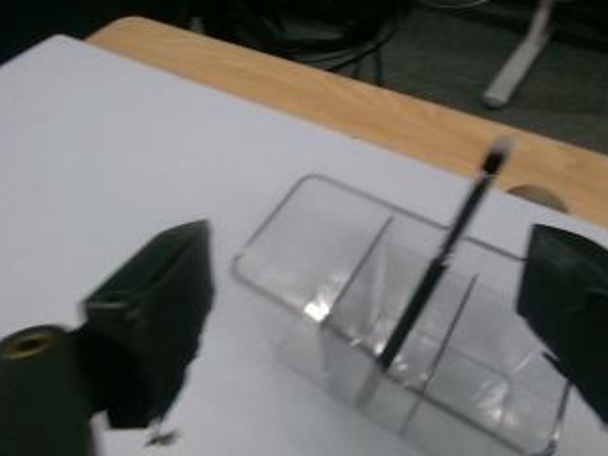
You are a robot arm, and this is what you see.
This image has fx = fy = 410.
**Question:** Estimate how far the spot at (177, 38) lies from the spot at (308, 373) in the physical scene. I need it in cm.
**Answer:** Approximately 45.0 centimeters.

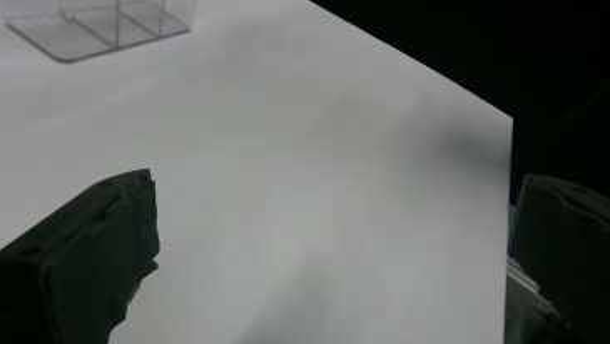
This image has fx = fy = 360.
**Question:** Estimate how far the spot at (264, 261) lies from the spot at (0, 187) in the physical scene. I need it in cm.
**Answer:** Approximately 12.6 centimeters.

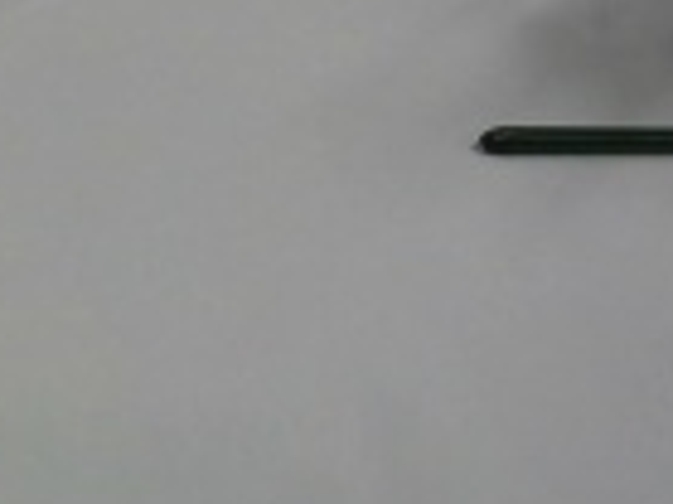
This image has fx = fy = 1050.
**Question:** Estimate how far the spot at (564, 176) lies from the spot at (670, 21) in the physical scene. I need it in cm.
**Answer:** Approximately 13.8 centimeters.

